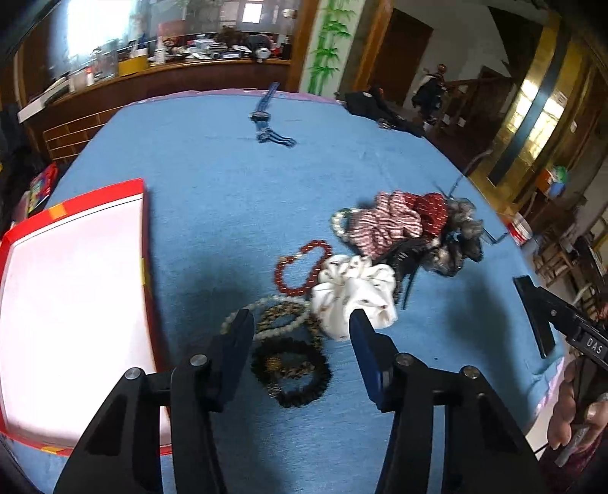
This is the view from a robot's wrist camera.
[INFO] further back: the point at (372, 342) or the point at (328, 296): the point at (328, 296)
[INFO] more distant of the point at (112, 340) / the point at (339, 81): the point at (339, 81)
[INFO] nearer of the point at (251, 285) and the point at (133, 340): the point at (133, 340)
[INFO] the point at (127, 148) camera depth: 298 mm
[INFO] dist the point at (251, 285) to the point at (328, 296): 72 mm
